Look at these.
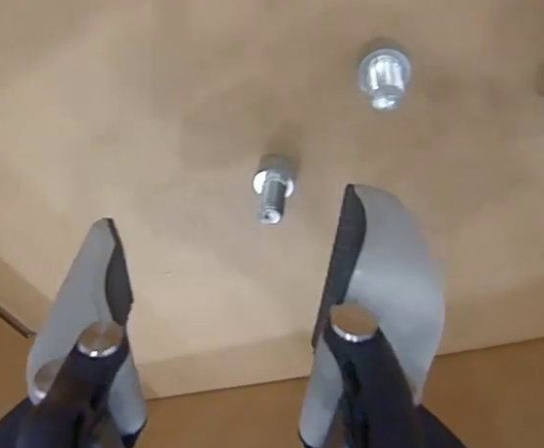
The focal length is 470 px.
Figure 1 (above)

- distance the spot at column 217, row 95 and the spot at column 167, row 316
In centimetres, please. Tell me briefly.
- 10.7 centimeters
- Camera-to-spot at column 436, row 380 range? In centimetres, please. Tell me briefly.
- 18.6 centimeters.
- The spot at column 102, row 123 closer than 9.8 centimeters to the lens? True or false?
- false
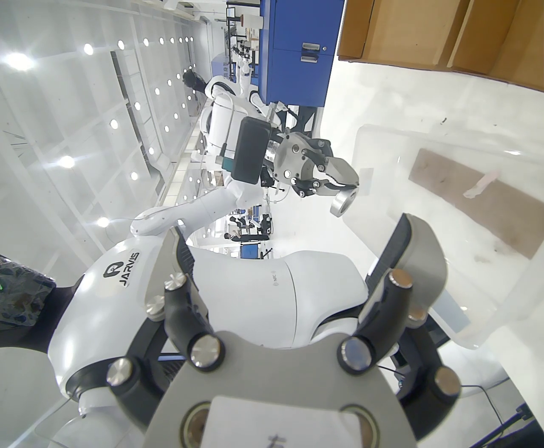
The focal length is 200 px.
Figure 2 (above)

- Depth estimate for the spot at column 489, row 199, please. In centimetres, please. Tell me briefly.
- I'd estimate 25.5 centimeters.
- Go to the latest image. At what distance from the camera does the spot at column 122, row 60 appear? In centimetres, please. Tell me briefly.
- About 434.6 centimeters from the camera.
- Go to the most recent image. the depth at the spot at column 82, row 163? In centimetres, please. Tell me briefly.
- It's 359.4 centimeters away.
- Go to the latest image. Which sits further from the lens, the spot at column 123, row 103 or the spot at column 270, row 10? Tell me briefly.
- The spot at column 123, row 103 lies farther out.
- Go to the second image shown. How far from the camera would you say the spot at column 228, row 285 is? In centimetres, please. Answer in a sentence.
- The camera is 43.0 centimeters from the spot at column 228, row 285.
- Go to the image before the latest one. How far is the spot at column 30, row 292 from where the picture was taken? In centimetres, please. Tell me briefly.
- 20.1 centimeters from the camera.
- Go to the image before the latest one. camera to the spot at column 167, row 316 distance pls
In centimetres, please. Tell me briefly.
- Depth: 19.9 centimeters.
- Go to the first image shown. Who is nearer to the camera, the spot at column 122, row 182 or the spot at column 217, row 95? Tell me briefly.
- The spot at column 217, row 95 sits closer.
